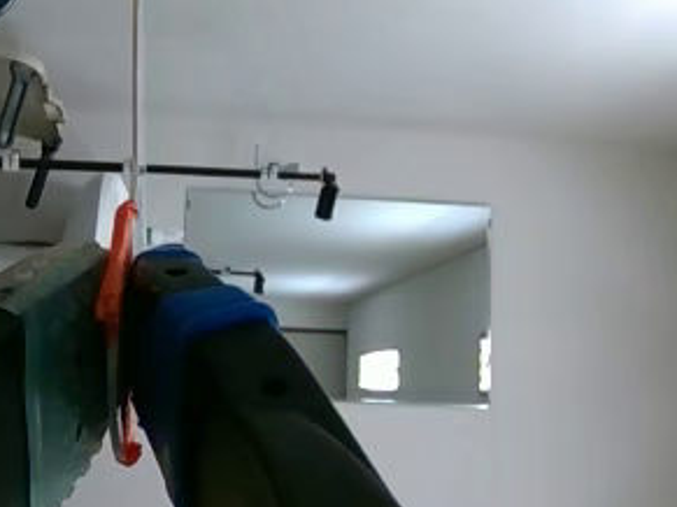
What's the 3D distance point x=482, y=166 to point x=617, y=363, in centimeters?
I get 63.9cm.
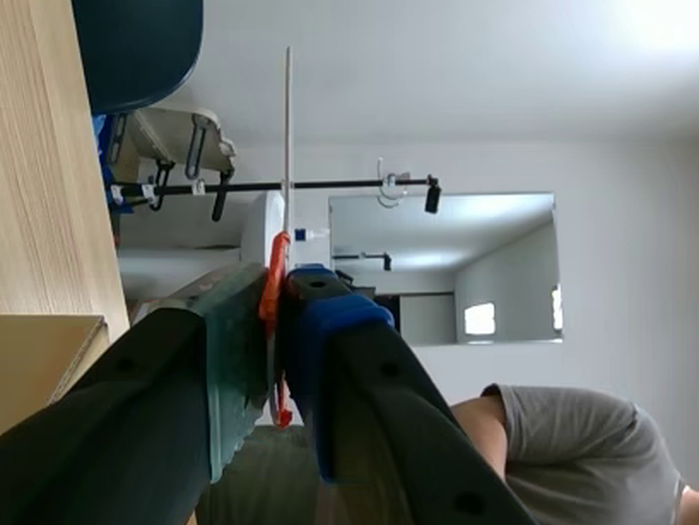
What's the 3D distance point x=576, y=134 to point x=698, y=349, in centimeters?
I get 89.0cm.
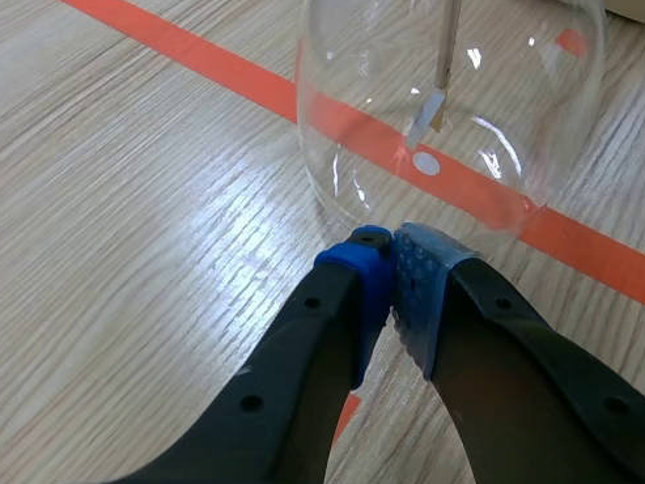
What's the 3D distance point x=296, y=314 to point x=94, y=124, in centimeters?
I get 16.7cm.
